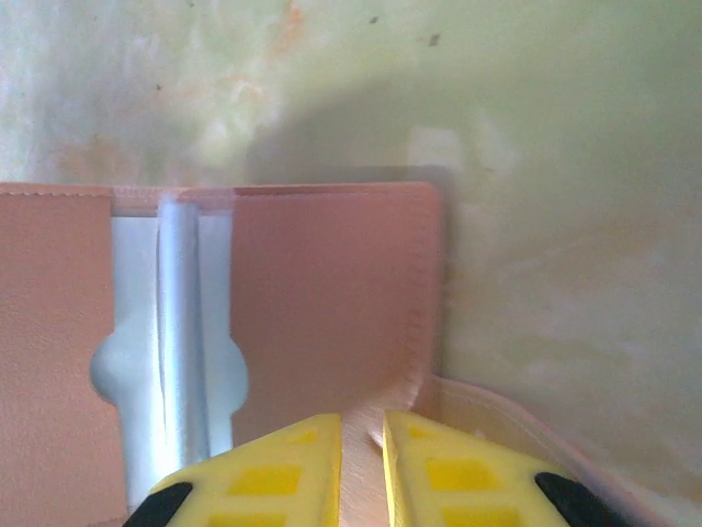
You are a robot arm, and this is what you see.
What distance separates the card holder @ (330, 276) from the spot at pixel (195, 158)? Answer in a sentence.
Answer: Measured point to point, the card holder @ (330, 276) and the spot at pixel (195, 158) are 73 mm apart.
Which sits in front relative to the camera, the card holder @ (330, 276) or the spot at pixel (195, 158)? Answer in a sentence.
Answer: Comparing the card holder @ (330, 276) with the spot at pixel (195, 158), the nearer to the camera is the card holder @ (330, 276).
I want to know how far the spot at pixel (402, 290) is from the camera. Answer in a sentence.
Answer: The camera is separated from the spot at pixel (402, 290) by 92 mm.
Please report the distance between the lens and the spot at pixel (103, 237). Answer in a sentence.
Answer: The distance between the lens and the spot at pixel (103, 237) is 110 mm.
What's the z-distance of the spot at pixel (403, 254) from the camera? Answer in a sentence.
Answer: Relative to the camera, the spot at pixel (403, 254) sits at a depth of 91 mm.
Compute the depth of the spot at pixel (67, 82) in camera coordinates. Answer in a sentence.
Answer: The camera sees the spot at pixel (67, 82) at a depth of 194 mm.
